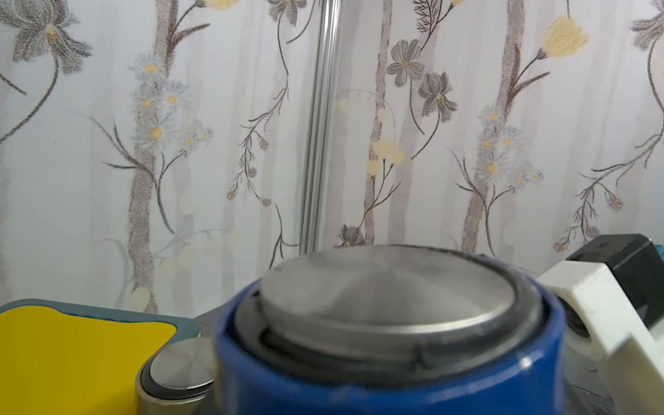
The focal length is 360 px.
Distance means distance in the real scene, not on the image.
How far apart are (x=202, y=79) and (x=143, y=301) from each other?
377 millimetres

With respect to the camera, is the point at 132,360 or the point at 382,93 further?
the point at 382,93

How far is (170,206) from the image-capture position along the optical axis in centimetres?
69.9

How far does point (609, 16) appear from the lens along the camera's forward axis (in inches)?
21.27

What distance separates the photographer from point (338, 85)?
886 mm

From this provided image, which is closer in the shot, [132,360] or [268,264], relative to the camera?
[132,360]

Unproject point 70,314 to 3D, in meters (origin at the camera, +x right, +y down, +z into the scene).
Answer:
(-0.266, 0.099, 0.444)

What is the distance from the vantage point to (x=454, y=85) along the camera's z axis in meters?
0.721

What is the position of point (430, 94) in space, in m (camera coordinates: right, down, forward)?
(0.225, -0.239, 0.755)

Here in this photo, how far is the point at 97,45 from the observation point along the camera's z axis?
55.5 centimetres

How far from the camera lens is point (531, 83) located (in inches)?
24.95

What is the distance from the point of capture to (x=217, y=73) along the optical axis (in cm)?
70.6

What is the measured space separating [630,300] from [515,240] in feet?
2.076

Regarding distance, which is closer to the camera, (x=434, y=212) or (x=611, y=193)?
(x=611, y=193)

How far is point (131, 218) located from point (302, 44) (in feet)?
1.636

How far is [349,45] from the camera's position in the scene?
0.852 meters

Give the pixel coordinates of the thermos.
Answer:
(390, 397)

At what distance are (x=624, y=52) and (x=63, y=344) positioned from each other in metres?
0.871
